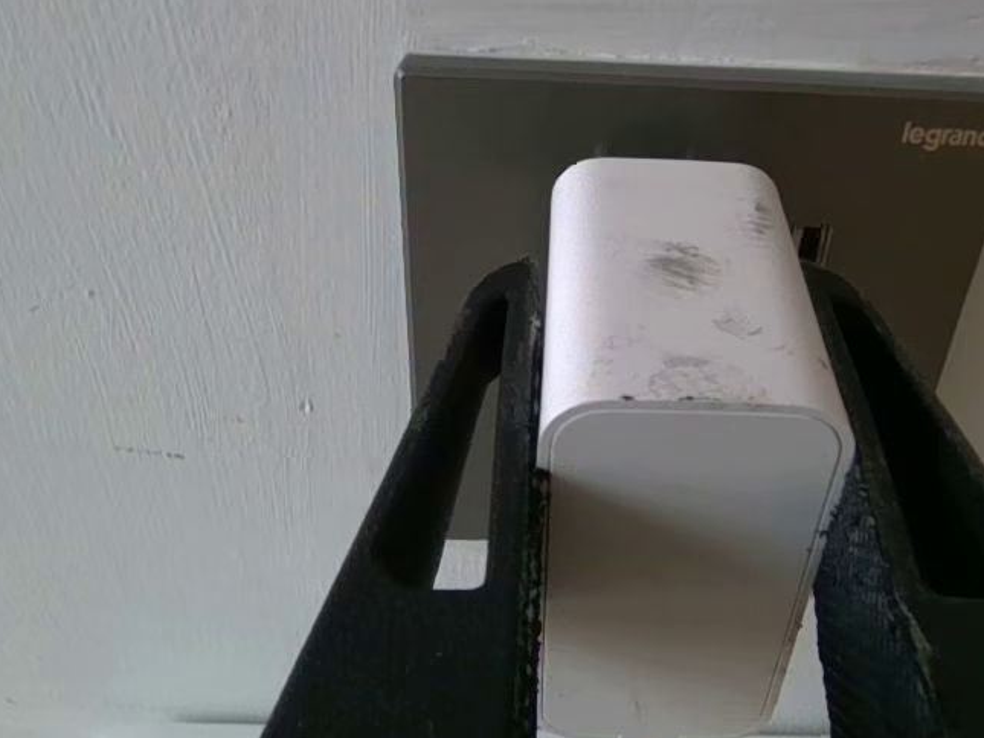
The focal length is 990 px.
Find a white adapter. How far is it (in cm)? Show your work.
Location: (682, 508)
Edge pixels: (537, 449), (853, 449)
Apparent span = 853 - 537 = 316 px
True span ≈ 3.0 cm
Depth = focal length · true span / apparent span = 990 · 3.0 / 316 = 9.4 cm
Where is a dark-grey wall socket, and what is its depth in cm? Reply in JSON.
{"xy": [470, 173], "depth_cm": 13.4}
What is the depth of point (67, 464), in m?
0.178
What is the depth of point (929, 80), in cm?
13.3
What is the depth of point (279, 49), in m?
0.134
